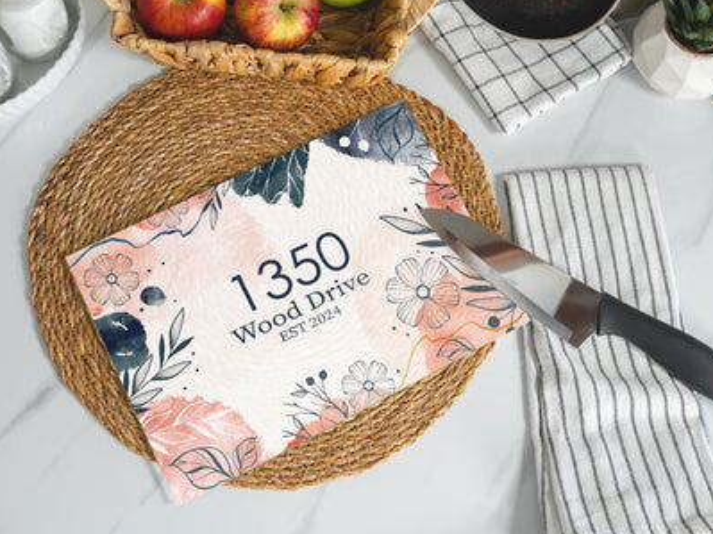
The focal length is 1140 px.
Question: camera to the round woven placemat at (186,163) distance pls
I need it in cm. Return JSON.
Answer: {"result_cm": 98.0}

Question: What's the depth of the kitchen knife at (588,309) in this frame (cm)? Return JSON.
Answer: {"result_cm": 90.7}

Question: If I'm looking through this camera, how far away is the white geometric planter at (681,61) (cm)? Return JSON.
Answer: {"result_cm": 99.5}

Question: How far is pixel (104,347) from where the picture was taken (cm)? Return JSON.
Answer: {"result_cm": 92.2}

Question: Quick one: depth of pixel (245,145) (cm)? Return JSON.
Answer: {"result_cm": 99.0}

